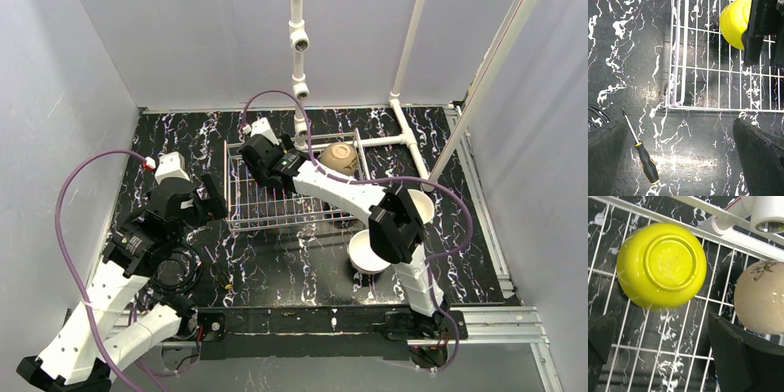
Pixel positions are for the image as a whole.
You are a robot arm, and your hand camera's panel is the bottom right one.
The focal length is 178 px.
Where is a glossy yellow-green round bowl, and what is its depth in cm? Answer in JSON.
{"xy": [661, 265], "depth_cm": 18.3}
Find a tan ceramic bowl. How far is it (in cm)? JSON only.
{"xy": [777, 298], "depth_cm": 22.1}
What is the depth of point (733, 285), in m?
0.321
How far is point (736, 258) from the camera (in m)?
0.319
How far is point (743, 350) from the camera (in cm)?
8.1
